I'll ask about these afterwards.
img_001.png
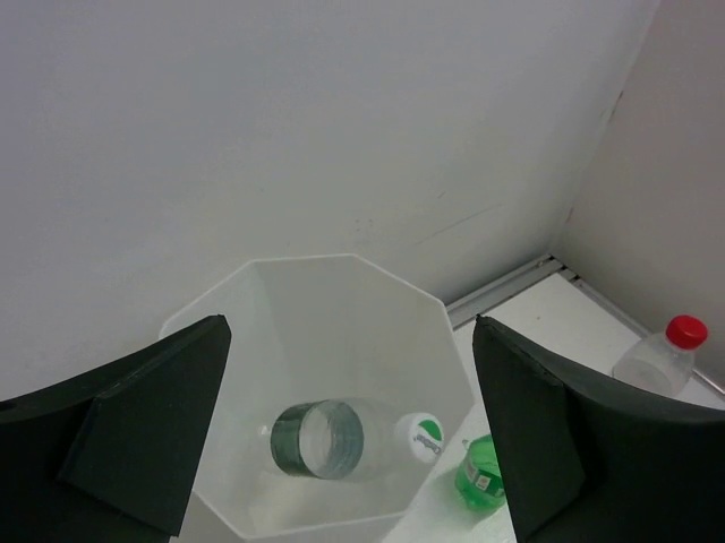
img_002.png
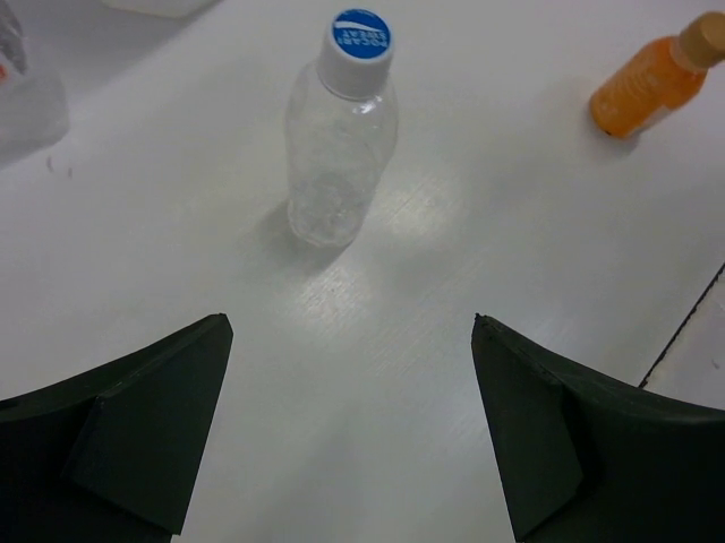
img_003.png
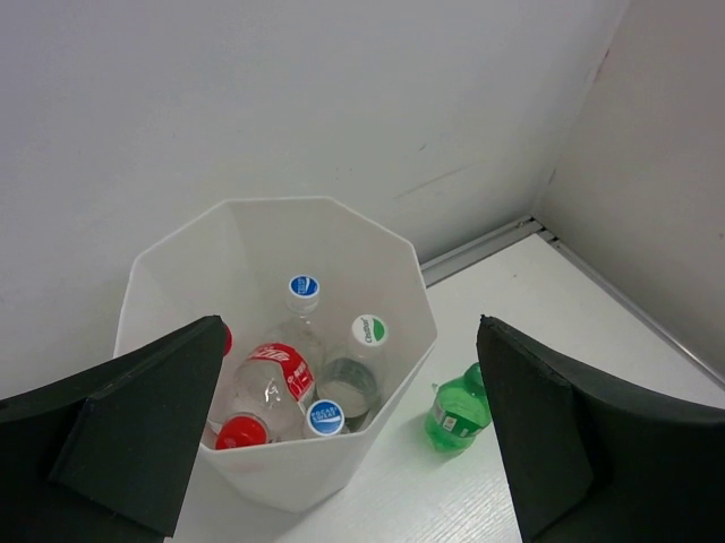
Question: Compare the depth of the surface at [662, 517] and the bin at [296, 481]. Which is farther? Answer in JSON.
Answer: {"value": "bin at [296, 481]"}

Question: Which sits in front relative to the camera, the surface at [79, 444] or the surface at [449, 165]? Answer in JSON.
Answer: {"value": "surface at [79, 444]"}

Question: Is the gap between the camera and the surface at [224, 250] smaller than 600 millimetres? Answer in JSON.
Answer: {"value": true}

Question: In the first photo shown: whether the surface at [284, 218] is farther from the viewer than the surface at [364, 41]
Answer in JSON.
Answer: {"value": true}

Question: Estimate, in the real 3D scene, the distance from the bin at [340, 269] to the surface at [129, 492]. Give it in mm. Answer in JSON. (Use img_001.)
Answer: {"value_mm": 298}

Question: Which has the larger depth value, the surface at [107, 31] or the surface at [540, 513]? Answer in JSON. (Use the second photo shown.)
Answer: {"value": "surface at [107, 31]"}

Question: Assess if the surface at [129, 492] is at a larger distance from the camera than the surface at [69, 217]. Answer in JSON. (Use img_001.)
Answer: {"value": false}

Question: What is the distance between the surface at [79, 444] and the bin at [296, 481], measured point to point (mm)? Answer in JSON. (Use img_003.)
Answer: {"value_mm": 286}

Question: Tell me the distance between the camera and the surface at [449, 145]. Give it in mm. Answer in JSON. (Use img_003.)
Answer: {"value_mm": 600}

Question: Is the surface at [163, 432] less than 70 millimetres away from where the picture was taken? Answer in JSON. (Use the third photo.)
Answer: {"value": false}

